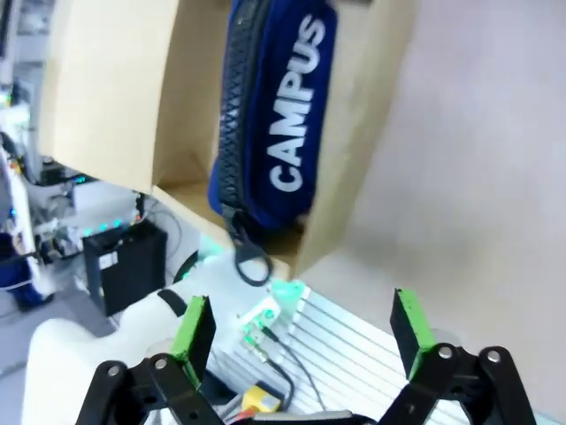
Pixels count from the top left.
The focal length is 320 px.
### Does the point at 95,364 sit beyond the 20 cm mark from the camera?
yes

### Can you measure the point at 95,364 to the pouch located at 283,116?
32.4 cm

### which one is more distant the point at 248,329 or the point at 137,42
the point at 248,329

### What is the distance between the camera and the point at 441,256?
25.9 cm

### Of the two, the pouch located at 283,116 and the point at 343,152, which one is farther back?
the pouch located at 283,116

### Looking at this photo, what's the depth of the point at 444,319?
26.9 cm

